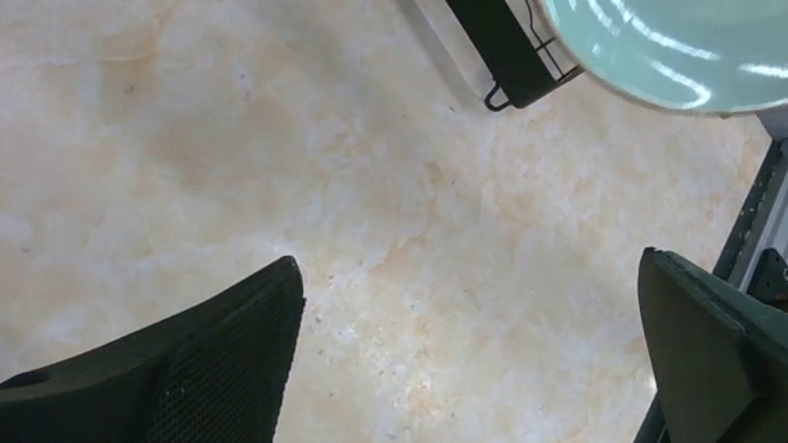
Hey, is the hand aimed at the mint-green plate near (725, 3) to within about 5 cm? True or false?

False.

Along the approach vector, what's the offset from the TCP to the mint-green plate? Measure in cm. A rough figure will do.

~13 cm.

